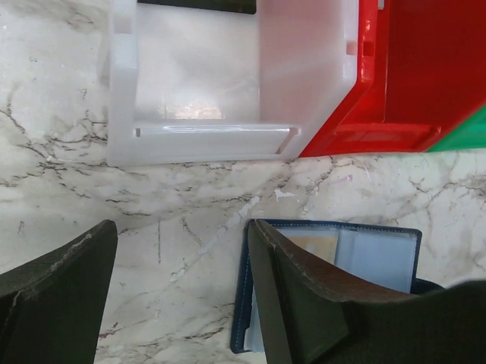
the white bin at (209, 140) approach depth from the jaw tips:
2 inches
